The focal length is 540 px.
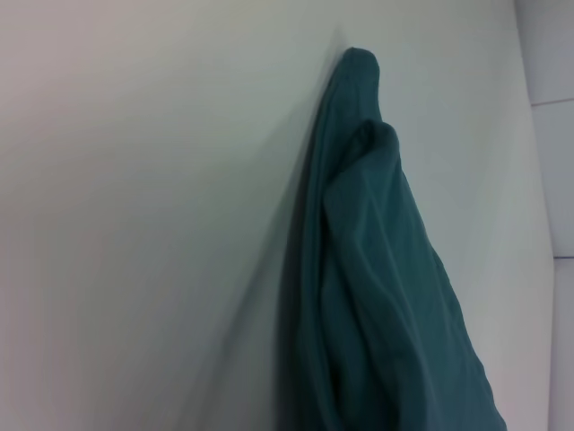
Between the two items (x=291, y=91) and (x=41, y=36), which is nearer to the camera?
(x=41, y=36)

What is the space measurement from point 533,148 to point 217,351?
2.874ft

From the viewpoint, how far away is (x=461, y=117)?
481mm

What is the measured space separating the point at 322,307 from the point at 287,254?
0.091ft

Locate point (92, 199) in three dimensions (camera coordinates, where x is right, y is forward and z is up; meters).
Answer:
(-0.046, 0.133, 0.005)

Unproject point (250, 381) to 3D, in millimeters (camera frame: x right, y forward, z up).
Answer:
(-10, 184, -55)

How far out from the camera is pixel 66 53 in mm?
129

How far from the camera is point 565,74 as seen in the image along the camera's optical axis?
2.836 feet

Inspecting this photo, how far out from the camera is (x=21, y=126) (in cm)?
11.8

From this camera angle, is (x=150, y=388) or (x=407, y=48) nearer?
(x=150, y=388)

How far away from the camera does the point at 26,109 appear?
0.119 meters

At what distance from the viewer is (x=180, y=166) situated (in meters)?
0.161

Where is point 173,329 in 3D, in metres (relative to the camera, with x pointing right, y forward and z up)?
(-0.030, 0.155, -0.031)

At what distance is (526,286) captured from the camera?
0.759 m

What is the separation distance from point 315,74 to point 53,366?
6.55 inches

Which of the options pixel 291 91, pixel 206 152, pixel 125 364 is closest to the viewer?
pixel 125 364

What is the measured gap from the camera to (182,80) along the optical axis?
0.164m

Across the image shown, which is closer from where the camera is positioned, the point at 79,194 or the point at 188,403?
the point at 79,194

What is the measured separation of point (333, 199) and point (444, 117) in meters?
0.240

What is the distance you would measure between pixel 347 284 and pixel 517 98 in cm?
66.0

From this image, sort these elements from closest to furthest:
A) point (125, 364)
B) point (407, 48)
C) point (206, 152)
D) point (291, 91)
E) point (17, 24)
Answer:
point (17, 24) < point (125, 364) < point (206, 152) < point (291, 91) < point (407, 48)

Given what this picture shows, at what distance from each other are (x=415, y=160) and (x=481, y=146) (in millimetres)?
225

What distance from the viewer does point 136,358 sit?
142mm
